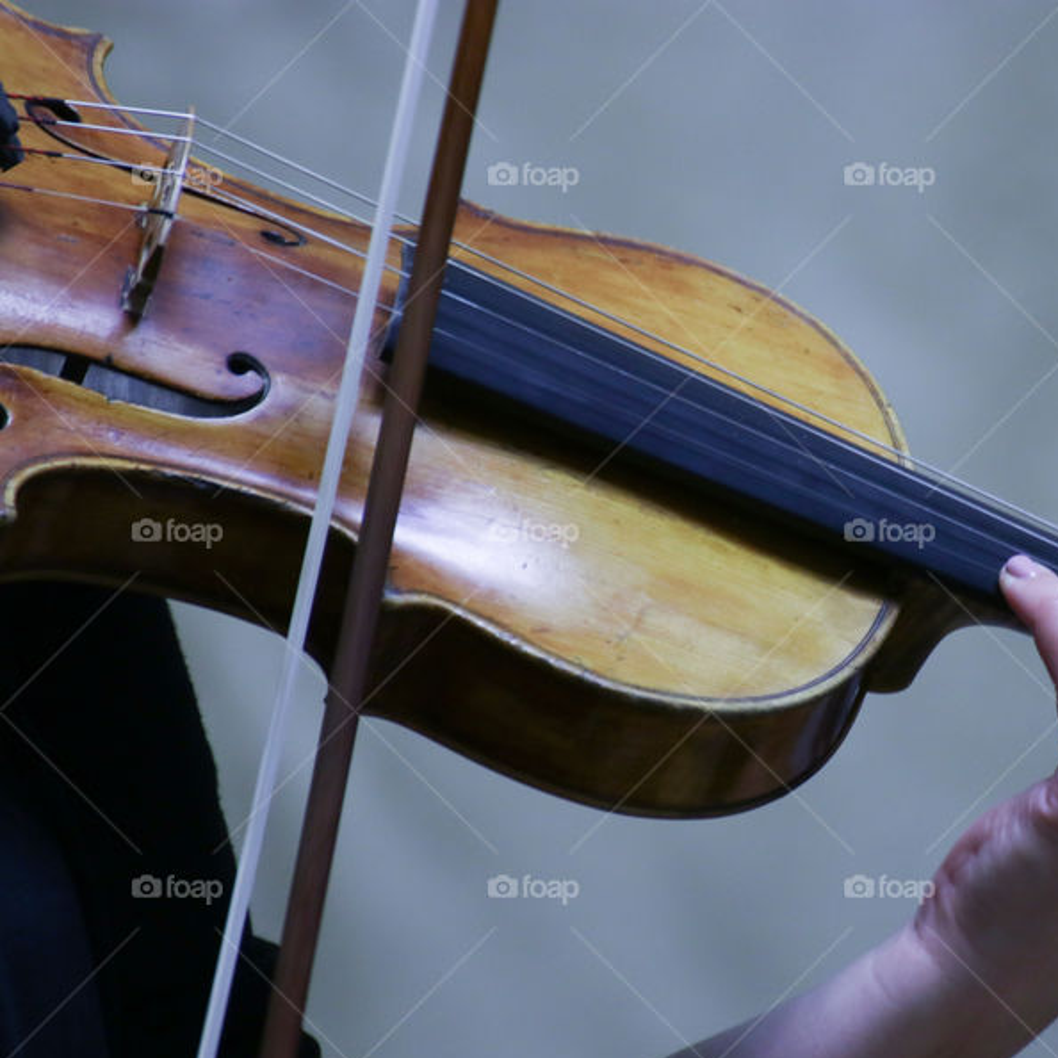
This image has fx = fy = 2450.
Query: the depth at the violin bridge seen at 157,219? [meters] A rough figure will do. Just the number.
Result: 0.50
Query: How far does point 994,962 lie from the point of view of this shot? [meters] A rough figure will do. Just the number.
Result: 0.47
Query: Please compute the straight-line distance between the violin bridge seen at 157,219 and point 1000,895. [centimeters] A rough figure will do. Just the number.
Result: 22
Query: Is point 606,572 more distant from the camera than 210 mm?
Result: yes
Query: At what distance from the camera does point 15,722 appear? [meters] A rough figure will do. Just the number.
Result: 0.47
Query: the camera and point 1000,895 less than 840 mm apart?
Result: yes
